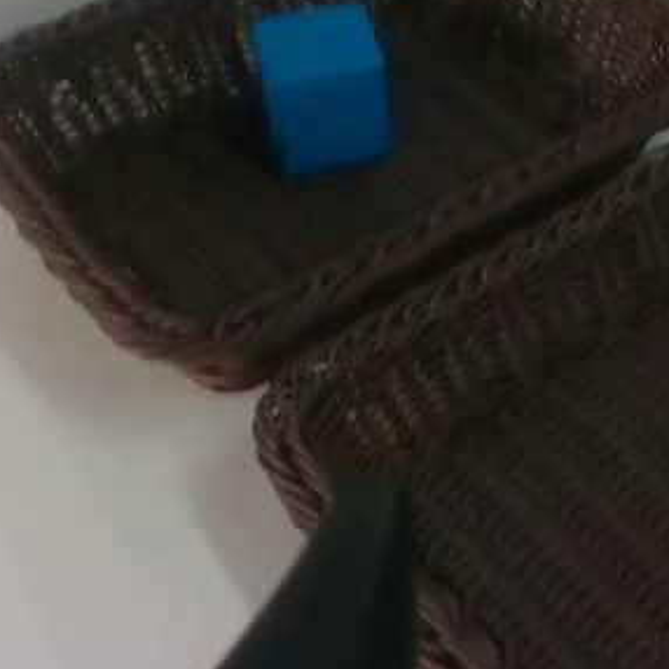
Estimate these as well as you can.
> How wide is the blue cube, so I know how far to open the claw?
49 mm
